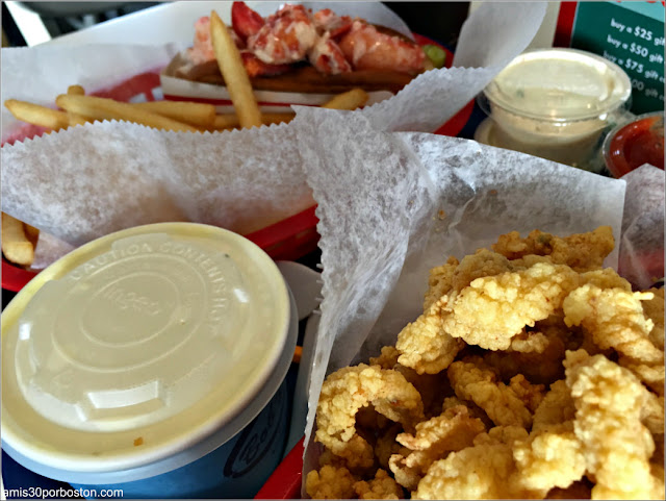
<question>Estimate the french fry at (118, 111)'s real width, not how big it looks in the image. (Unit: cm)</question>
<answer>0.9 centimeters</answer>
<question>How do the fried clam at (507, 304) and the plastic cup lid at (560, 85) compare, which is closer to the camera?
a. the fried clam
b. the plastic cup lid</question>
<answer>a</answer>
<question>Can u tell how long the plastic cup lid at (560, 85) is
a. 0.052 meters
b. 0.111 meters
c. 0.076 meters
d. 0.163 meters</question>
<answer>c</answer>
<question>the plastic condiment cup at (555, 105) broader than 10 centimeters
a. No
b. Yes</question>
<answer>a</answer>
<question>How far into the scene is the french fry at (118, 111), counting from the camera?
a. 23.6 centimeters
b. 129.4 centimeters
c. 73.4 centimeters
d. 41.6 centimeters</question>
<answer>d</answer>
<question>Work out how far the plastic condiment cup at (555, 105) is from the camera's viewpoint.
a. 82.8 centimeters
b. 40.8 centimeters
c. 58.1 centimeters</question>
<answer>b</answer>
